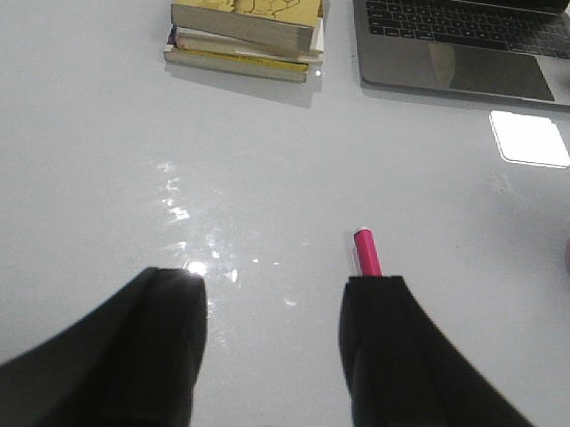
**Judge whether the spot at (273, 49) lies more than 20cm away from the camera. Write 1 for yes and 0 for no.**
1

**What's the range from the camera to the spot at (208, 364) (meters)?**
It's roughly 0.355m from the lens.

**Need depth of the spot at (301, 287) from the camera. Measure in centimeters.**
40.1cm, roughly.

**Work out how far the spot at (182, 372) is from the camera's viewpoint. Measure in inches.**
3.5in or so.

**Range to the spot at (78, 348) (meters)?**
Roughly 0.082m from the viewpoint.

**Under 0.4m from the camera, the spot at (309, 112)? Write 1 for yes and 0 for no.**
0

